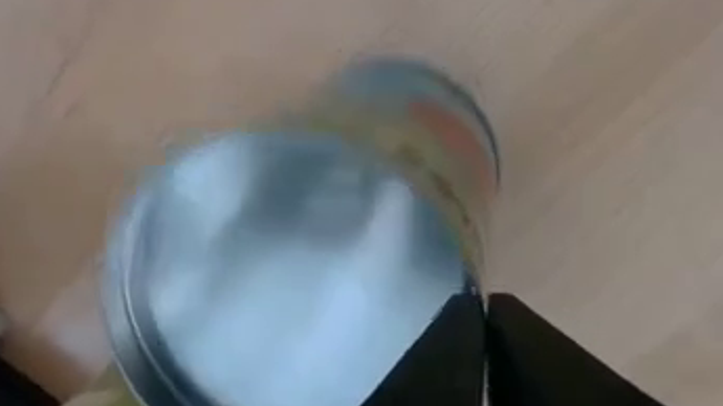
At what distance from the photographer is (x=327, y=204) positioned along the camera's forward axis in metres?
0.117

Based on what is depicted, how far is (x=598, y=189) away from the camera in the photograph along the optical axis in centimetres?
19.8

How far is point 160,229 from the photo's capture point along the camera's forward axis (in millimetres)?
123

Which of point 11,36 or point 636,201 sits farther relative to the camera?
point 11,36

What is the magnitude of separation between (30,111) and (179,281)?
0.190 m

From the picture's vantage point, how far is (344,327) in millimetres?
121

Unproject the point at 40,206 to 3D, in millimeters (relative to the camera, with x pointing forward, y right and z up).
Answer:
(292, -133, -1)

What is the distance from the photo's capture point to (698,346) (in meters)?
0.208

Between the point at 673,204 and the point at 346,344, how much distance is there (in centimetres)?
12.3

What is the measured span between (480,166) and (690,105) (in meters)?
0.066

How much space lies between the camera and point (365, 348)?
12.0 cm

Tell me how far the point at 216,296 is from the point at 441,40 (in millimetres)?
106

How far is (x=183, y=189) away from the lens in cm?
12.1

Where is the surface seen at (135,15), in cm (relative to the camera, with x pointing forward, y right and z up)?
(25.7, -8.3, 6.9)

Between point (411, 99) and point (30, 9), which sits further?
point (30, 9)

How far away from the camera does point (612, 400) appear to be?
0.222 ft

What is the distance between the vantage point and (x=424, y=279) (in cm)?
11.6

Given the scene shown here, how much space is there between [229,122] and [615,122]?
143mm

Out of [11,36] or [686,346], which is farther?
[11,36]

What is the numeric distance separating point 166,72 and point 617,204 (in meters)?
0.170

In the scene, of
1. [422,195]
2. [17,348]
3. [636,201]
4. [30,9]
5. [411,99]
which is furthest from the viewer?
[17,348]

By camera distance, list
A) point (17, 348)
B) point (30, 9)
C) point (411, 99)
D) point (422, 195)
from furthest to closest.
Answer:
point (17, 348) → point (30, 9) → point (411, 99) → point (422, 195)

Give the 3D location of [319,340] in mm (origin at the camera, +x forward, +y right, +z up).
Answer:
(122, -7, -24)
